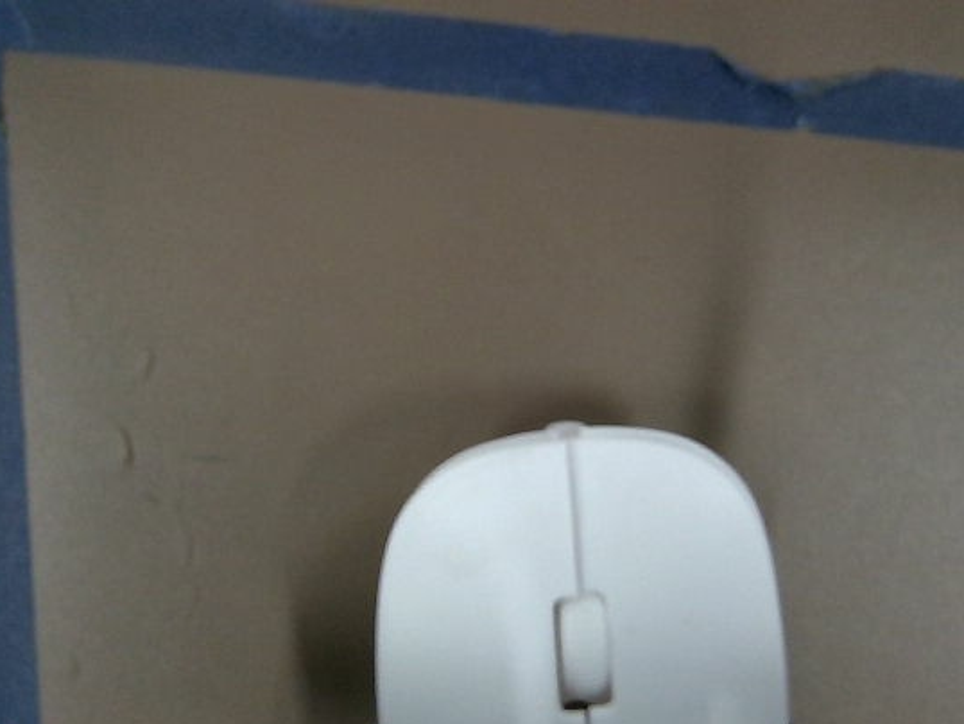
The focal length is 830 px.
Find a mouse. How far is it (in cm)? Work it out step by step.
Pixel: (581, 653)
Endpoints: (377, 641), (782, 641)
Size in the image = 782 - 377 = 405 px
Actual size ≈ 5.8 cm
Distance = focal length × actual size / size in the image = 830 × 5.8 / 405 = 11.9 cm
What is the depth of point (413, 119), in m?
0.119
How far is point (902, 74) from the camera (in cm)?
12.2
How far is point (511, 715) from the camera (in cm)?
11.6
